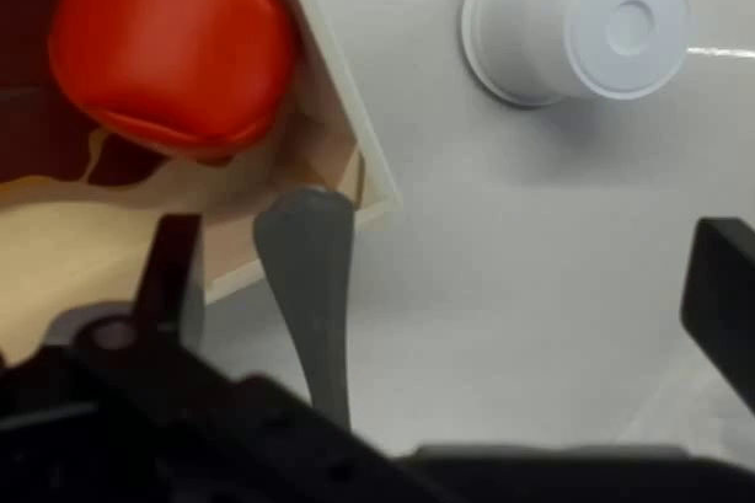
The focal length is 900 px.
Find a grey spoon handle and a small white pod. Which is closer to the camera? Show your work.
Grey spoon handle: at (309, 266), depth ≈ 17.6 cm
Small white pod: at (625, 27), depth ≈ 22.7 cm
Comparison: 17.6 < 22.7
Answer: grey spoon handle
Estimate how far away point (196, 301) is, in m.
0.143
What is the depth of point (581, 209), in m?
0.285
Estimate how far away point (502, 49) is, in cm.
25.1
